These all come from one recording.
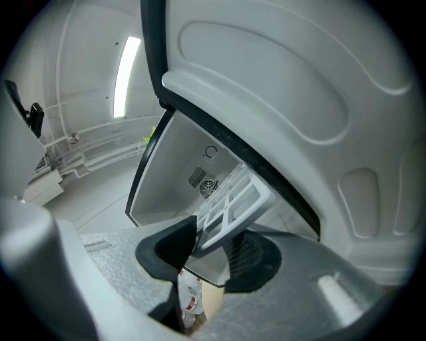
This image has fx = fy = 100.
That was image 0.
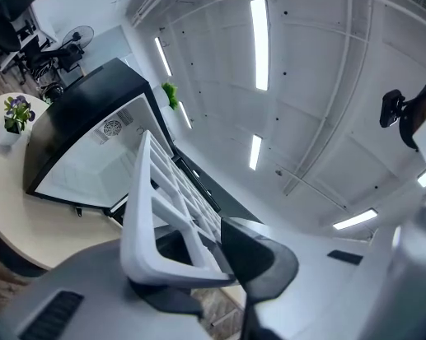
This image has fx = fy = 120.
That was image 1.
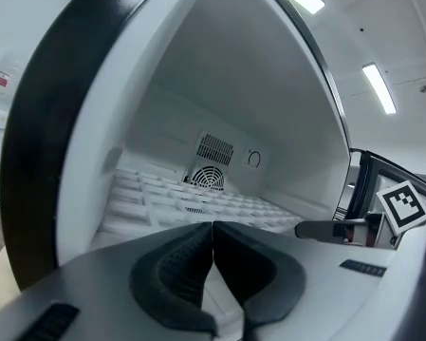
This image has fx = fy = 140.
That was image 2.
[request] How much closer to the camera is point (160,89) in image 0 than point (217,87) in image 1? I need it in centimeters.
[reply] 305.3
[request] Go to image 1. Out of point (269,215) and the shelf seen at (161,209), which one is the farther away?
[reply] point (269,215)
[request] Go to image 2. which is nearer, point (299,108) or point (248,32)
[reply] point (248,32)
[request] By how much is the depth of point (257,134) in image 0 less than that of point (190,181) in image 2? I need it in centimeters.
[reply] 18.6
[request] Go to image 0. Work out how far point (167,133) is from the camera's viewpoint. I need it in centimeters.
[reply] 18.5
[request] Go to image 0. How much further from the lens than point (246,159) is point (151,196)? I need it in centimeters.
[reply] 14.4
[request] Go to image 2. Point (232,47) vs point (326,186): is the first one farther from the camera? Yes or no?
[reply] No.
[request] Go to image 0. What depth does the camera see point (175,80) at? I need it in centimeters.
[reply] 9.0
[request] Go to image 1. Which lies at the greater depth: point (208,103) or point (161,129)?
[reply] point (208,103)
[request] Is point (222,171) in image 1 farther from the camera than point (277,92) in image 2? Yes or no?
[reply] Yes.
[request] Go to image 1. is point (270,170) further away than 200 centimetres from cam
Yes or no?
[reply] Yes.
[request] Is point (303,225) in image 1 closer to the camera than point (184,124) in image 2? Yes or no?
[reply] No.
